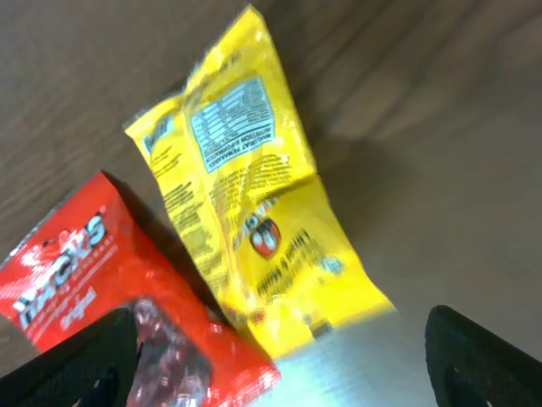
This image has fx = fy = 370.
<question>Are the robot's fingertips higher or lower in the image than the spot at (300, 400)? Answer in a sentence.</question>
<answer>In the image, the robot's fingertips appear higher than the spot at (300, 400).</answer>
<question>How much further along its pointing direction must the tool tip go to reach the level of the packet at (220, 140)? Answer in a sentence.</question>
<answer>Measured along the approach axis, the fingertips are short of the packet at (220, 140) by 10.1 cm.</answer>
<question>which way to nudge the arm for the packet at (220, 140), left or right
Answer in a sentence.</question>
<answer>With respect to the fingers, the packet at (220, 140) is located on the left.</answer>
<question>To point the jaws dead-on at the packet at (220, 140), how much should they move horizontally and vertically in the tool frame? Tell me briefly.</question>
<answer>It's 2.7 cm left and 2.4 cm up.</answer>
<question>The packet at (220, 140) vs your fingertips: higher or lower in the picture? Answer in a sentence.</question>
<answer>In the picture, the packet at (220, 140) appears higher than the fingertips.</answer>
